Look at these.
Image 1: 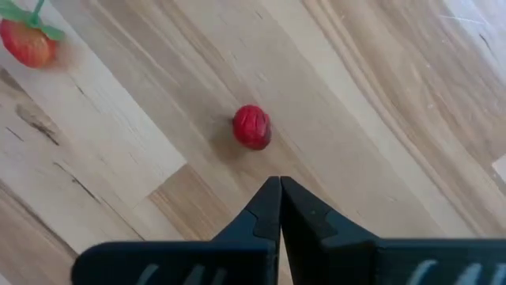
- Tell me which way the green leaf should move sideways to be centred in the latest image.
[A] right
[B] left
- [A] right
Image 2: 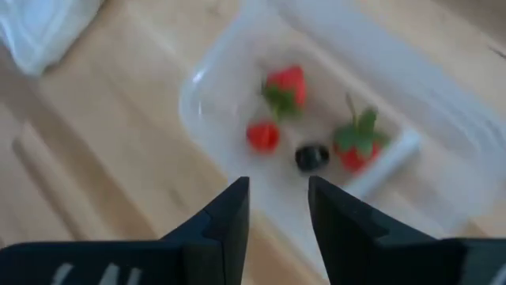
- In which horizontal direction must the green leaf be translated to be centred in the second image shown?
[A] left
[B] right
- [A] left
